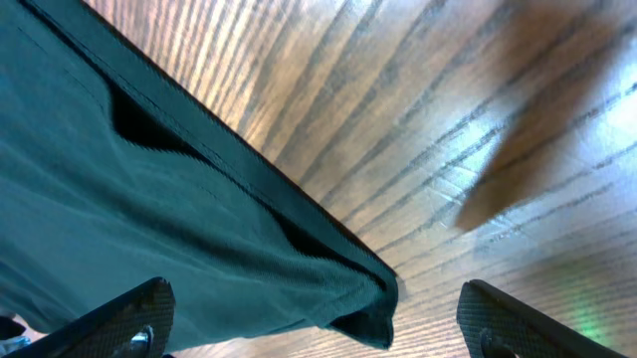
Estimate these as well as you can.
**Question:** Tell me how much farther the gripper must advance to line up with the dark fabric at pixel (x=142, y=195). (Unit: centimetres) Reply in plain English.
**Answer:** In the gripper's forward direction, the gap from the tips to the dark fabric at pixel (x=142, y=195) measures 6.5 cm.

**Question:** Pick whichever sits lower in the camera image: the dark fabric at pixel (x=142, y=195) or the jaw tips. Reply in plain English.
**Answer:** The jaw tips are lower in the camera image.

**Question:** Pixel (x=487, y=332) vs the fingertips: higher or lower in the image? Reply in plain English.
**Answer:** Pixel (x=487, y=332) is lower in the image.

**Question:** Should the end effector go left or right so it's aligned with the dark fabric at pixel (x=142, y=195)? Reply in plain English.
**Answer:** The dark fabric at pixel (x=142, y=195) lies to the gripper's left.

